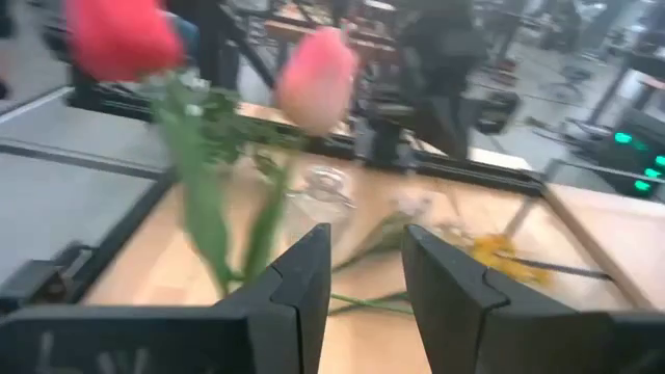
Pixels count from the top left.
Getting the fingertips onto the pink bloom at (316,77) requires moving 2 cm left, 5 cm up and 6 cm forward.
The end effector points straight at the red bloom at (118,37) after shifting 10 cm left and 6 cm up.
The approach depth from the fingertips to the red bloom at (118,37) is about 5 cm.
